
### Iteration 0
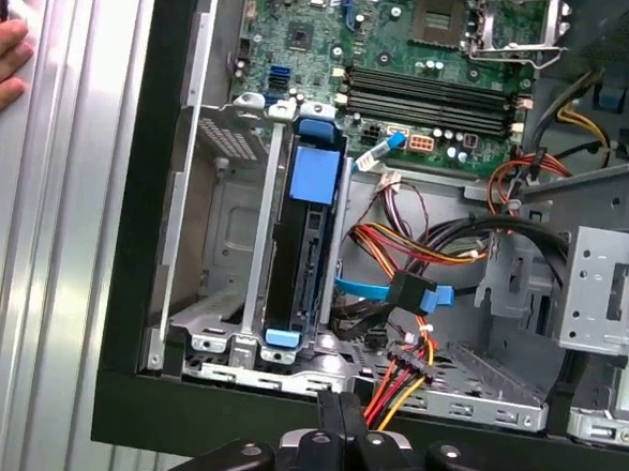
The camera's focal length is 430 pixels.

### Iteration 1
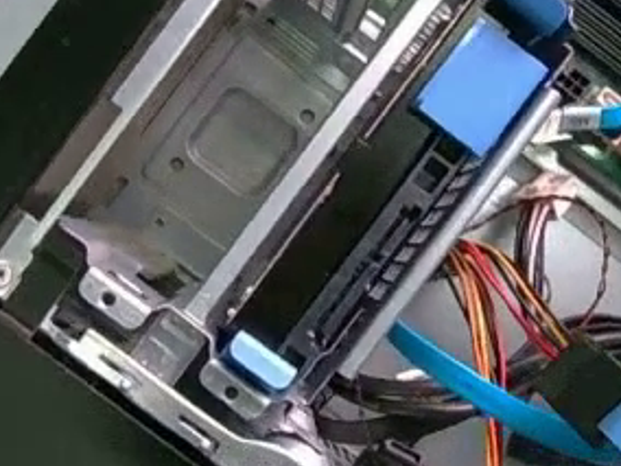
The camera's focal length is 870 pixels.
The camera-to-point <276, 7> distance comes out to 35.4cm.
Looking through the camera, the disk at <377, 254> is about 20.8cm away.
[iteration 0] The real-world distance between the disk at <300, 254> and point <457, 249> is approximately 17.9cm.
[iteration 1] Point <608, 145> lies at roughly 34.7cm from the camera.
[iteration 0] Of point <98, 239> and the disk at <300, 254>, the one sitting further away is point <98, 239>.
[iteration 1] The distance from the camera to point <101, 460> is 18.4cm.
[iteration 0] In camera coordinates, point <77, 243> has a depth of 36.5cm.
